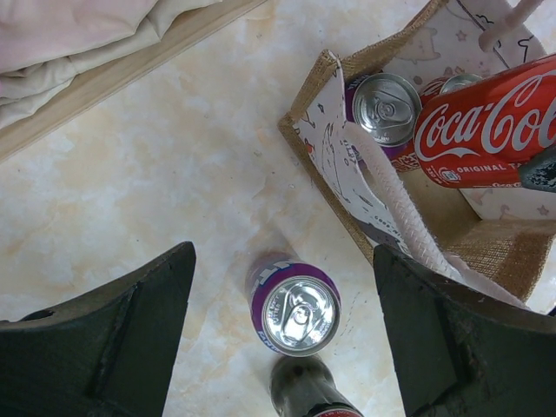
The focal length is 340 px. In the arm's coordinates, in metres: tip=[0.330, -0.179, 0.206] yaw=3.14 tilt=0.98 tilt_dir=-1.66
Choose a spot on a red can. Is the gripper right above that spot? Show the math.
Red can: pixel (483, 129)
Where the gripper would land: (262, 248)
Offset right in the image ≈ 0.104 m
Offset up in the image ≈ 0.061 m
Image right, in the arm's axes = (cos(yaw), sin(yaw)) = (cos(3.14), sin(3.14)) = (-1.000, 0.002)
Image up, in the arm's axes = (-sin(yaw), cos(yaw)) = (-0.002, -1.000)
Move = offset right * image right + offset up * image up = 0.104 * (-1.000, 0.002) + 0.061 * (-0.002, -1.000) = (-0.104, -0.061) m
New position = tip + move = (0.330, -0.179) + (-0.104, -0.061) = (0.226, -0.240) m
Distance to move = sqrt((-0.104)^2 + (-0.061)^2) = 0.121 m
Lined up (within 0.02 m)? 0.121 >= 0.02, so no
